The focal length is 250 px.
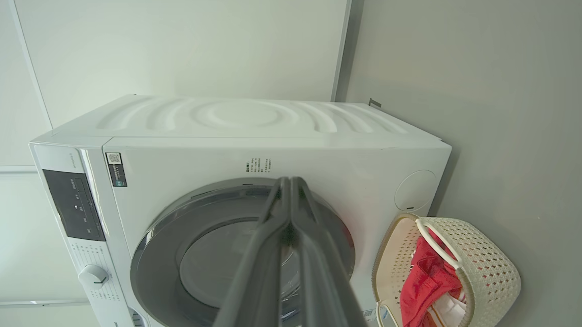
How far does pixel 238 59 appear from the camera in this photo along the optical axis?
0.892m

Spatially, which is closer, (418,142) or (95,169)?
(95,169)

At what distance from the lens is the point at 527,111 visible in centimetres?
38.7

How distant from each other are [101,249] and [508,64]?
29.94 inches

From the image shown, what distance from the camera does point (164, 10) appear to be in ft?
2.520

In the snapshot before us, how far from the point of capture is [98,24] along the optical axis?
746 millimetres

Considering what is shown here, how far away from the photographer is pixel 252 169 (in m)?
0.410

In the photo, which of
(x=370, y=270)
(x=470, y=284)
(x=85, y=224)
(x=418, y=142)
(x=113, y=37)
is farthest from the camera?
(x=113, y=37)

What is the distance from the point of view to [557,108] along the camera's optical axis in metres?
0.351

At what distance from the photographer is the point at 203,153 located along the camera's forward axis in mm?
383

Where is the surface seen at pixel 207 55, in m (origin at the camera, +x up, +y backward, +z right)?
(0.384, -0.864, -0.298)

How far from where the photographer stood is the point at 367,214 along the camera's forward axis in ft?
1.742

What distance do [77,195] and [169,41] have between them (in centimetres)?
64.6

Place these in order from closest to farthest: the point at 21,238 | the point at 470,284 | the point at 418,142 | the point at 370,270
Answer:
the point at 470,284 → the point at 418,142 → the point at 370,270 → the point at 21,238

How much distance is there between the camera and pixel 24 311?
3.612 ft

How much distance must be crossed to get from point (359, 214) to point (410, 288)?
16.1 cm

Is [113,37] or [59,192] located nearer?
[59,192]

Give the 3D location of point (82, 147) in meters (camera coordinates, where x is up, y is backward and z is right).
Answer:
(0.023, -0.340, -0.300)

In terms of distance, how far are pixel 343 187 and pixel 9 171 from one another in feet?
4.020

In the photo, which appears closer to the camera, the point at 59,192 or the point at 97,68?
the point at 59,192

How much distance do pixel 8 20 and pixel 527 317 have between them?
1.450 metres

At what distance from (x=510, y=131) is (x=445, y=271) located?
26.3cm

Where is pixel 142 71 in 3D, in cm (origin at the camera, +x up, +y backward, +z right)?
(32.2, -84.1, -52.0)
